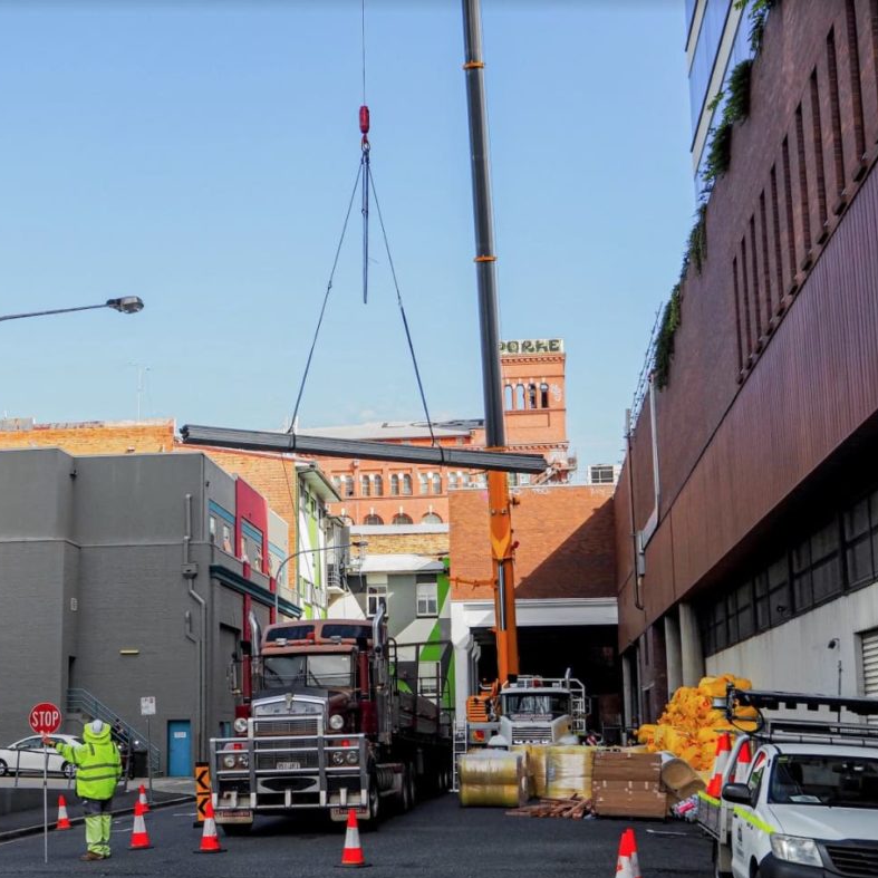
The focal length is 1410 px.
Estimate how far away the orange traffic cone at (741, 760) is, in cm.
1325.8
